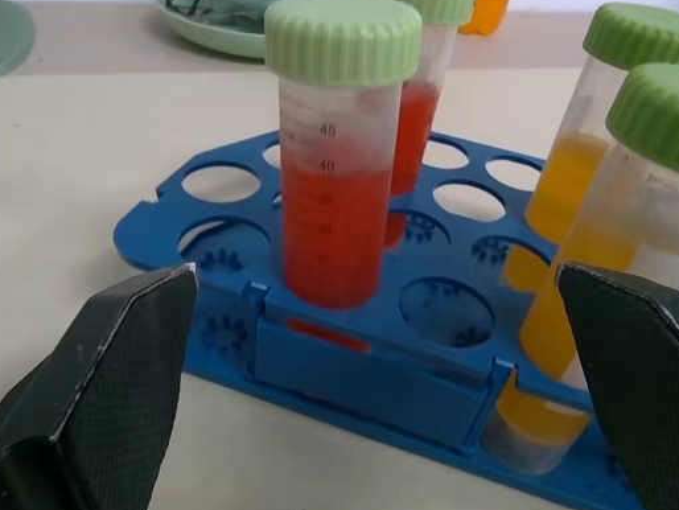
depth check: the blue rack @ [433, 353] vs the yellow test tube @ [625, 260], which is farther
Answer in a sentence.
Of the blue rack @ [433, 353] and the yellow test tube @ [625, 260], the one farther from the camera is the blue rack.

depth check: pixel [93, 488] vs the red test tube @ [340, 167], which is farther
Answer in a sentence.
Of pixel [93, 488] and the red test tube @ [340, 167], the one farther from the camera is the red test tube @ [340, 167].

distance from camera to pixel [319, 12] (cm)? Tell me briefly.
In camera coordinates, pixel [319, 12] has a depth of 10.9 cm.

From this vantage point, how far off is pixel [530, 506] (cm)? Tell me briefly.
Pixel [530, 506] lies at roughly 16.0 cm from the camera.

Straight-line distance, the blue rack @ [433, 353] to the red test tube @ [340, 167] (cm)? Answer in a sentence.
In the real scene, the blue rack @ [433, 353] and the red test tube @ [340, 167] are separated by 5.5 cm, point to point.

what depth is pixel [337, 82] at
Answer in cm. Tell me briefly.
Pixel [337, 82] appears at a camera distance of 10.8 cm.

